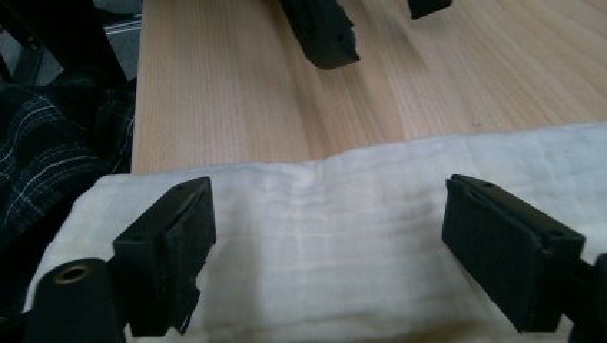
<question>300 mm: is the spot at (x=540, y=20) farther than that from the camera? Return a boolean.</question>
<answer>False</answer>
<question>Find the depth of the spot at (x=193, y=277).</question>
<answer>About 76 mm</answer>
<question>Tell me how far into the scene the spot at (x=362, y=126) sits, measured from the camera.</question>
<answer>About 144 mm</answer>
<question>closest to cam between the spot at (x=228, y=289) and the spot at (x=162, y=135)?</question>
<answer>The spot at (x=228, y=289)</answer>
